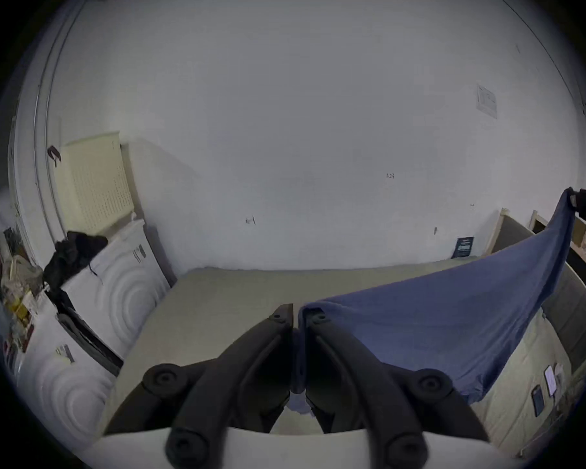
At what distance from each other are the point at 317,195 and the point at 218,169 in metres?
0.457

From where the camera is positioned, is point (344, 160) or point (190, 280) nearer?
point (344, 160)

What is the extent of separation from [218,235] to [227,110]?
1.985 ft

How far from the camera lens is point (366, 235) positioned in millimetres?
848

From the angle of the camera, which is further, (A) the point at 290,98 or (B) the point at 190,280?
(B) the point at 190,280

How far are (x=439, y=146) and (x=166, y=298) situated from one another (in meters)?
1.506

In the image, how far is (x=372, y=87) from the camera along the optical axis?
21.07 inches

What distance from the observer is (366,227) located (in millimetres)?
830

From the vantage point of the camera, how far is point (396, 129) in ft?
1.988

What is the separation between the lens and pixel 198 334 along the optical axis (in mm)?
588

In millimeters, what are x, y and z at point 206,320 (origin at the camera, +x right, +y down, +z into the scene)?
(-355, 354, 651)

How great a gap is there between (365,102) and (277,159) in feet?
1.434

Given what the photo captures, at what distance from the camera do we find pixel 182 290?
2.643 ft

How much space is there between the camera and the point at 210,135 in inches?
26.61

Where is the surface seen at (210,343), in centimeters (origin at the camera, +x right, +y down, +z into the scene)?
(-30.2, 39.9, 55.4)

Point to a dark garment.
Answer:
(73, 254)

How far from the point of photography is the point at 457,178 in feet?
2.163

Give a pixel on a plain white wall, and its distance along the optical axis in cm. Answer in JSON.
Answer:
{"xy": [291, 116], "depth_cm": 62.8}

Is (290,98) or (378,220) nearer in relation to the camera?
(290,98)
